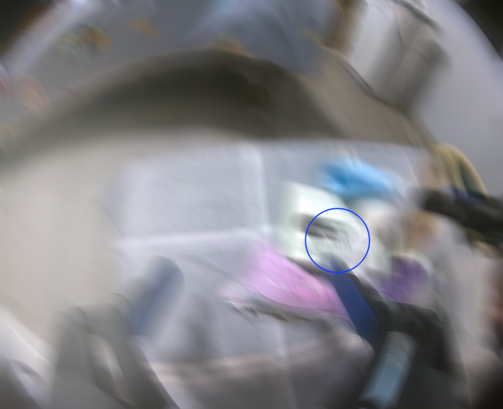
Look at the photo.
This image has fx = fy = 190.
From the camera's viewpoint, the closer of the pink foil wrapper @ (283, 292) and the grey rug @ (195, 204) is the pink foil wrapper.
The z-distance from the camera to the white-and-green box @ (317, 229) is sixteen centimetres.
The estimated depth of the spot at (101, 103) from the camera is fifty-five centimetres.
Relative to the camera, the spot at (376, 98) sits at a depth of seventy-four centimetres.
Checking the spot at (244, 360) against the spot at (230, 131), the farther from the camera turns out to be the spot at (230, 131).
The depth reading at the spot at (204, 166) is nineteen centimetres.
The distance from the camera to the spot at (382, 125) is sixty-five centimetres.
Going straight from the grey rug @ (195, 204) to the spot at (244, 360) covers fifteen centimetres.
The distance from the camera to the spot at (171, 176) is nineteen centimetres.
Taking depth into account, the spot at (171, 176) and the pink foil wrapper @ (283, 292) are fifteen centimetres apart.
